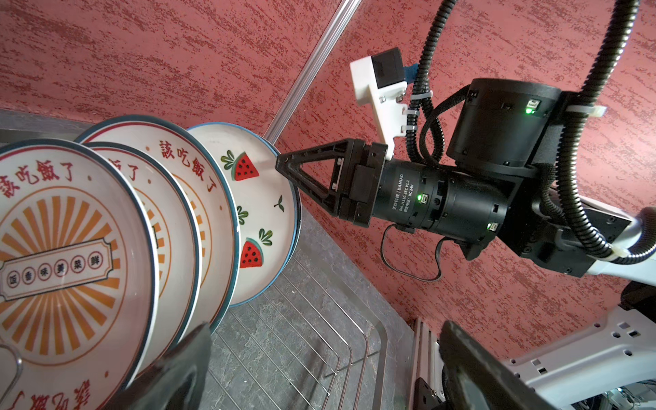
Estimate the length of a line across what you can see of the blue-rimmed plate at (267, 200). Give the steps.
Physical span ≈ 17.9 cm
Edges: (234, 125), (273, 280)
Span in the image = √((273 − 234)² + (280 − 125)²) = 160 px
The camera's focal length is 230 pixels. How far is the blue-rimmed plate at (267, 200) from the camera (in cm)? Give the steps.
Distance from the camera = focal length × physical span ÷ span in the image = 230 × 17.9 ÷ 160 = 25.7 cm
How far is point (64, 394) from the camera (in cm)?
14.5
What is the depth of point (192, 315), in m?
0.176
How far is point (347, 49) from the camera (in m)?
0.704
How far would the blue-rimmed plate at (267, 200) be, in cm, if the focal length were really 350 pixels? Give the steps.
Distance from the camera = focal length × physical span ÷ span in the image = 350 × 17.9 ÷ 160 = 39.2 cm
